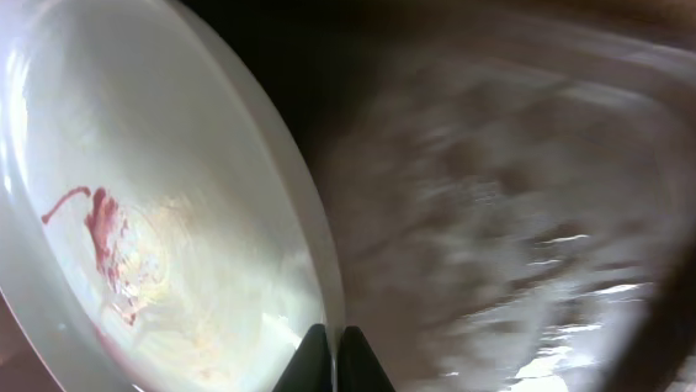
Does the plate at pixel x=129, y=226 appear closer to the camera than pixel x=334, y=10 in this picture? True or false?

False

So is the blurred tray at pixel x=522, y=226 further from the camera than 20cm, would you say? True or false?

False

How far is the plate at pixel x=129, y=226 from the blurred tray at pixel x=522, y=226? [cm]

Approximately 14cm

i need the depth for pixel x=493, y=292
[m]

Approximately 0.14m

